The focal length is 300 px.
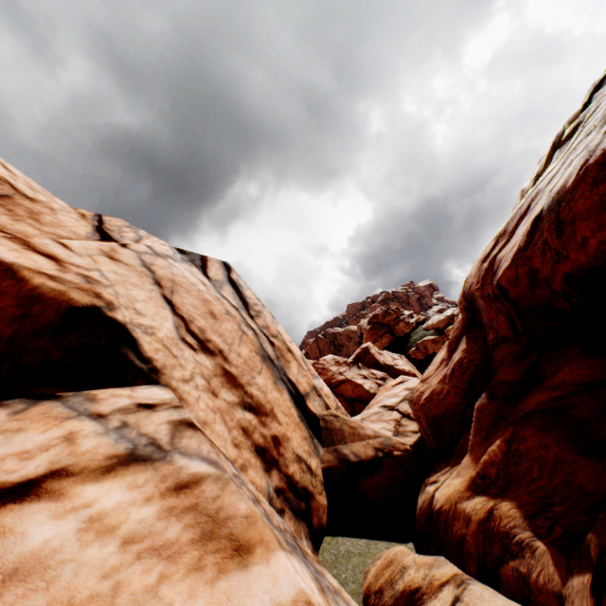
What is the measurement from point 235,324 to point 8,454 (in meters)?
8.06

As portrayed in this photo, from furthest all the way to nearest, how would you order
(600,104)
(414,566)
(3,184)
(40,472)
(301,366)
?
(301,366)
(3,184)
(600,104)
(414,566)
(40,472)

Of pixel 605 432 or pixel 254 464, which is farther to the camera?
pixel 254 464

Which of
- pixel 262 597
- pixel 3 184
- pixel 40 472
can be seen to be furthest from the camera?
pixel 3 184

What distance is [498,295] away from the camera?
743 centimetres

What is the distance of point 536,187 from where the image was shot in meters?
7.80

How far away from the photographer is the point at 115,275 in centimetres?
768

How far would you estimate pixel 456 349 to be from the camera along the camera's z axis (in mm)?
11391

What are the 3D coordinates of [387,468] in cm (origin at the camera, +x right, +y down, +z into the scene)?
(303, 591, 1084)

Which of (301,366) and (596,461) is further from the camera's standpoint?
(301,366)

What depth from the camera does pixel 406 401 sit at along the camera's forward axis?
1781cm

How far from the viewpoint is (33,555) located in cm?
275

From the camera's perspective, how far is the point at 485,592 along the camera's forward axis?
4.30m

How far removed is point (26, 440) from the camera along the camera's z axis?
157 inches

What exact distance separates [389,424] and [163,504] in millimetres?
14836

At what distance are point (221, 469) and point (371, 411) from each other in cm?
1562

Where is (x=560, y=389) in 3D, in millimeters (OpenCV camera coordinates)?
(4733, 1595, 5578)

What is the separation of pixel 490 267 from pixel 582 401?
155 inches

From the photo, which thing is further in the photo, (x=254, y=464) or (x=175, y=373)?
(x=254, y=464)

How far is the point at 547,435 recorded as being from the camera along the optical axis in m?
5.28

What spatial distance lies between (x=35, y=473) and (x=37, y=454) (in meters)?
0.36

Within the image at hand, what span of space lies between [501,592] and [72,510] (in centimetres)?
608

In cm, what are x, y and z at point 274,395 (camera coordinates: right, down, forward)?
(-105, 336, 1102)
